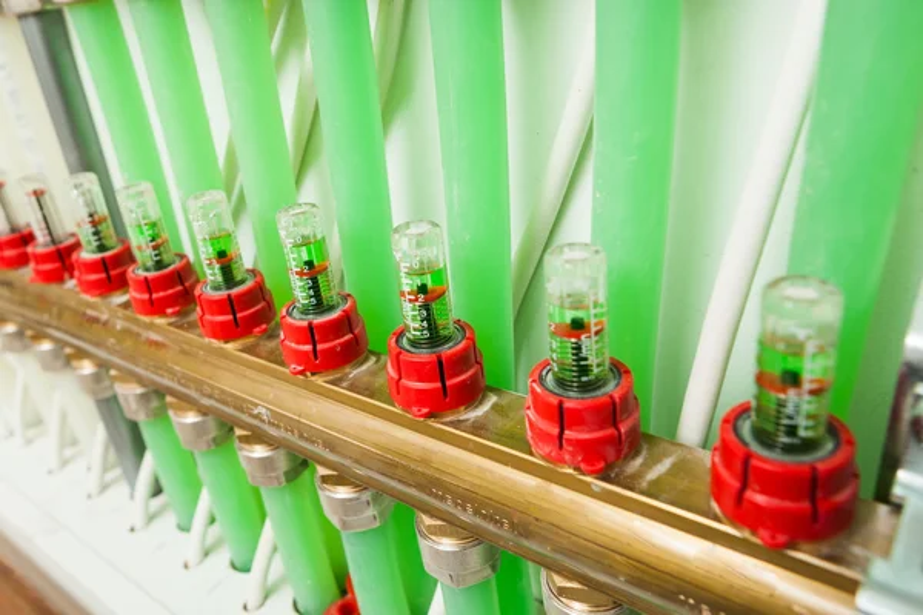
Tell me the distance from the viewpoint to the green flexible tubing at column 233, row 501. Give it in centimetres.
37.2
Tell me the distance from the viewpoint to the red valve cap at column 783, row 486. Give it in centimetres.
21.2
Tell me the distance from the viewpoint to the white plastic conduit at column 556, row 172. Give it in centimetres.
25.9
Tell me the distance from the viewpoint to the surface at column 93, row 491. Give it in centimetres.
43.8
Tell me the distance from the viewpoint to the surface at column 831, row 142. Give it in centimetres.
20.7
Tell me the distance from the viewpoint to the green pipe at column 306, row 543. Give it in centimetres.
34.6
